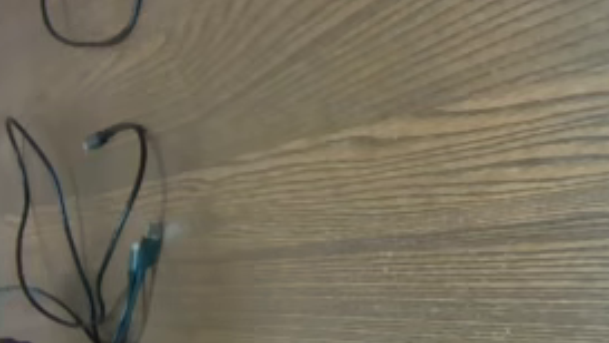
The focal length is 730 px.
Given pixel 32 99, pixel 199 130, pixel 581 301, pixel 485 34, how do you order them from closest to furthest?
pixel 581 301 < pixel 485 34 < pixel 199 130 < pixel 32 99

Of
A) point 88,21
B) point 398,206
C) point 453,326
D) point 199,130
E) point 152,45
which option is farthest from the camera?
point 88,21

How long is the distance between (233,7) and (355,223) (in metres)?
0.204

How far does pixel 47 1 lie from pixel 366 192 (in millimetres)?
508

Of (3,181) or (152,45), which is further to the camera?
(3,181)

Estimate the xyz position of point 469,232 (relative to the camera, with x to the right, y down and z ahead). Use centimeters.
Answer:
(9.6, 3.6, 41.2)

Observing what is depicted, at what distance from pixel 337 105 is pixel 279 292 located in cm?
15.4

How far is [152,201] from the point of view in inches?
27.27

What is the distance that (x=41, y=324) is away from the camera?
2.993 ft

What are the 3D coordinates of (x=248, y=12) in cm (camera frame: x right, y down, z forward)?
(-3.8, -11.8, 56.7)

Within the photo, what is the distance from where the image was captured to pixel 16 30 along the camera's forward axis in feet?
2.975

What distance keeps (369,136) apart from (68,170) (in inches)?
17.90

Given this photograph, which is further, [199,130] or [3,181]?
[3,181]

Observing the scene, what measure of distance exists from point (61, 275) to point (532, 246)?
0.615 m

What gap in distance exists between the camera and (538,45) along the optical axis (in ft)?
1.214

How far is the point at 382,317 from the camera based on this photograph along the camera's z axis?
47.2 centimetres

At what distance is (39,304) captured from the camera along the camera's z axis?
91.2 centimetres

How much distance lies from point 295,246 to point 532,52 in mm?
238

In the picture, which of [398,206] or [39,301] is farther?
[39,301]

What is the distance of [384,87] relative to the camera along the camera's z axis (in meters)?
0.460

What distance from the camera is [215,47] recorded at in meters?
0.603

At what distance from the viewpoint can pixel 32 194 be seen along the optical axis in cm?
90.5

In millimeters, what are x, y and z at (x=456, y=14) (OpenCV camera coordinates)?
(88, -91, 413)
